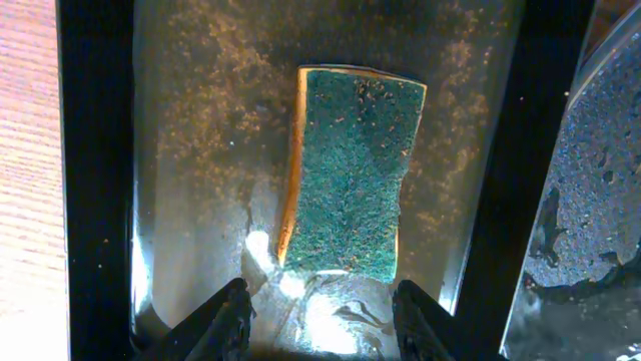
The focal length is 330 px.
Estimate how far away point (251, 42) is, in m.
0.15
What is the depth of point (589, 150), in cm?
16.3
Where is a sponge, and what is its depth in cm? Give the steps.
Position in the image: (359, 103)
Edge pixels: (289, 164), (402, 178)
Size in the image = √((402 - 289)² + (178 - 164)²) = 114 px
Actual size ≈ 4.7 cm
Depth = focal length · actual size / size in the image = 330 · 4.7 / 114 = 13.6 cm
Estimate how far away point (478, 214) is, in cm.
16.7
